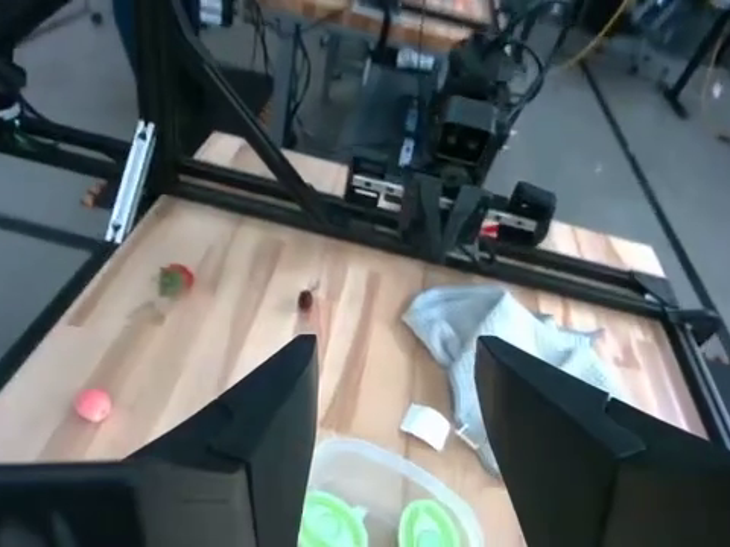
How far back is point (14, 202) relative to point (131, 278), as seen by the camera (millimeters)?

1181 millimetres

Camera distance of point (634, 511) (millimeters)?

57 millimetres

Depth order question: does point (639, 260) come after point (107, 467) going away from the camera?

yes

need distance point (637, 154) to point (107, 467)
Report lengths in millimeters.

3810 millimetres

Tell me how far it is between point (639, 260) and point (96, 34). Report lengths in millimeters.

3188 millimetres

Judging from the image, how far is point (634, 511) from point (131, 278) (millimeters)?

590 millimetres

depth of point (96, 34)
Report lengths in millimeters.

2859 millimetres

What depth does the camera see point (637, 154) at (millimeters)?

3281 millimetres

